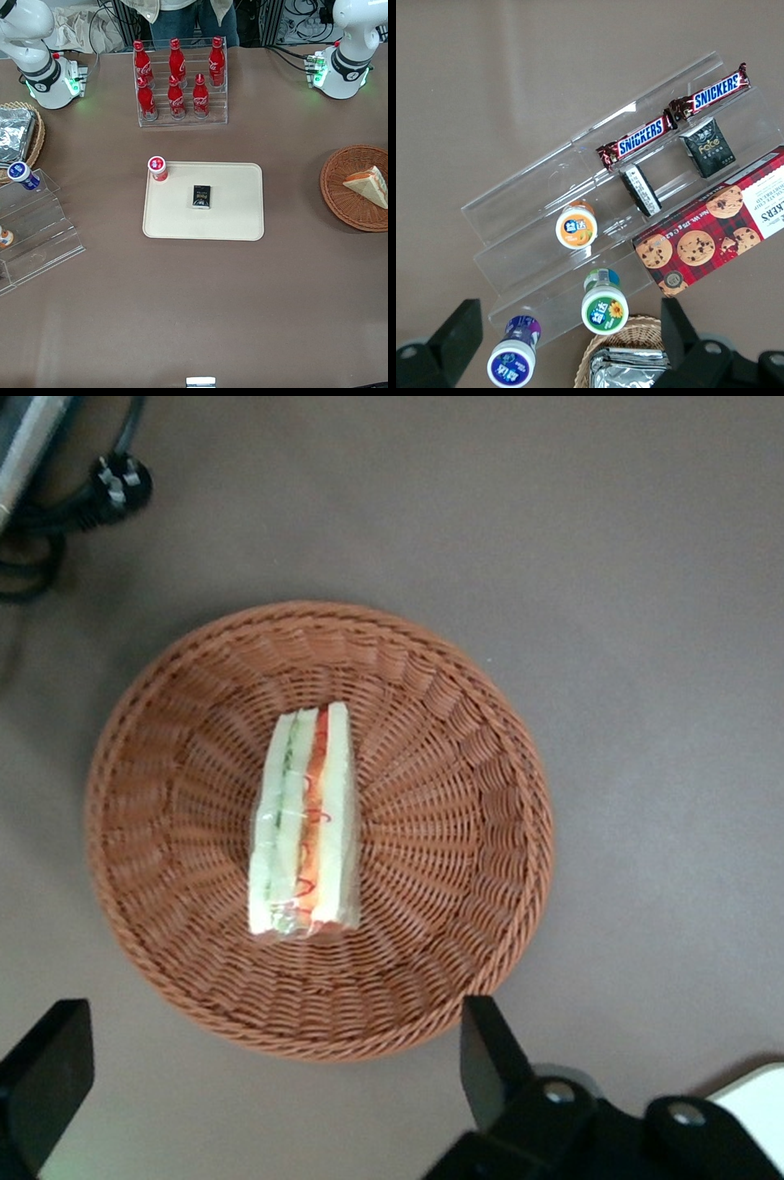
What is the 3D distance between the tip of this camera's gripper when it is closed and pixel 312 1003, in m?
0.29

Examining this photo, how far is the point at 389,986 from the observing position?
0.43 meters

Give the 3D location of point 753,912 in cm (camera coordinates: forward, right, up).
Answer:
(43.9, 24.5, -8.5)

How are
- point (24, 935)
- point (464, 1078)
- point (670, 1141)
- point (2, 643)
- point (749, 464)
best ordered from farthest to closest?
point (24, 935)
point (2, 643)
point (749, 464)
point (464, 1078)
point (670, 1141)

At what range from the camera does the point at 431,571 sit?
41.0 cm

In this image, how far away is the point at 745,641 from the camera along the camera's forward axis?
1.347ft

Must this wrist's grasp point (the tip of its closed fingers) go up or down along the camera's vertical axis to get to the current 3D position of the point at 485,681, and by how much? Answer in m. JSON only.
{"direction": "up", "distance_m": 0.116}

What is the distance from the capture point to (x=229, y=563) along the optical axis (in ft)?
1.36

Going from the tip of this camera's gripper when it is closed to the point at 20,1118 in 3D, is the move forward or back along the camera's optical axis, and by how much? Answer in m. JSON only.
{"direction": "back", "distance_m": 0.055}

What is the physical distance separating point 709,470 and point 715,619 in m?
0.09

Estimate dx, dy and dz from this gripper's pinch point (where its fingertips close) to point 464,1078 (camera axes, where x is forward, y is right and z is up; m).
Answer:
(-0.017, 0.037, -0.012)

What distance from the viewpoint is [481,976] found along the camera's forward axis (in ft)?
1.29

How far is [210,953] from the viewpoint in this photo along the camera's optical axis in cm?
43.5

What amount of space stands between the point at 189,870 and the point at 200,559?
210mm

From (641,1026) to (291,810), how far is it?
0.30 metres

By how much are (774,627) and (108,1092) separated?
0.58 meters

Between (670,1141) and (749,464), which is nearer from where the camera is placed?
(670,1141)

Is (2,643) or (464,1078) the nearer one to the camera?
(464,1078)

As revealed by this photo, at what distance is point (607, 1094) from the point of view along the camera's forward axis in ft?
1.53

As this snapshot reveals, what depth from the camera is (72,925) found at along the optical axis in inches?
18.10

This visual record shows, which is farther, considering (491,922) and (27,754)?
(27,754)

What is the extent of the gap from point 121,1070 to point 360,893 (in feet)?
0.82

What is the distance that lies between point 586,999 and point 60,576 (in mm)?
468

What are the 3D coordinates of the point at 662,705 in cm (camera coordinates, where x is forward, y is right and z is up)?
(41.9, 17.4, 5.3)

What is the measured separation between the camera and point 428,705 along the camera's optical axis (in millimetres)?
409

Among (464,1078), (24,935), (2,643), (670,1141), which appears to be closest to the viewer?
(670,1141)

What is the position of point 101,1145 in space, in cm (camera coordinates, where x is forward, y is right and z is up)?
(49.0, -23.3, -28.6)
